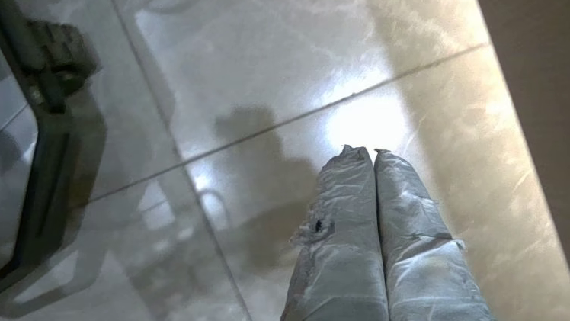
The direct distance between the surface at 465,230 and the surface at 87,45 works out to 62cm.
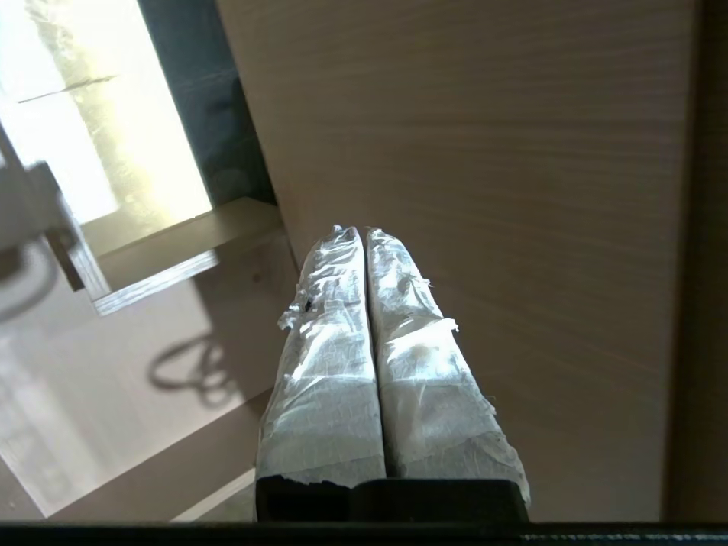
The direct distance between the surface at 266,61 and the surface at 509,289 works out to 23cm.
